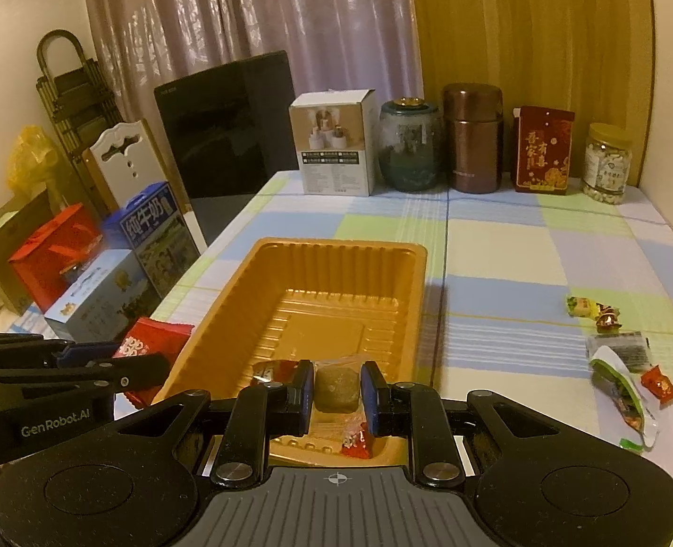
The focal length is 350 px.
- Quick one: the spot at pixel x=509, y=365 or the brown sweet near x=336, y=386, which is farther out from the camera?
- the spot at pixel x=509, y=365
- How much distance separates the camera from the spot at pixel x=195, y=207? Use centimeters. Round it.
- 105 centimeters
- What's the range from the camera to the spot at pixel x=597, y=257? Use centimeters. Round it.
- 42 centimeters
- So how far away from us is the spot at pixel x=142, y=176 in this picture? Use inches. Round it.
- 51 inches
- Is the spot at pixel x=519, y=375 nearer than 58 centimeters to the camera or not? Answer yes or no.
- yes
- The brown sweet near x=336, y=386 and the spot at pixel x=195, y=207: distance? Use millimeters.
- 1060 millimeters
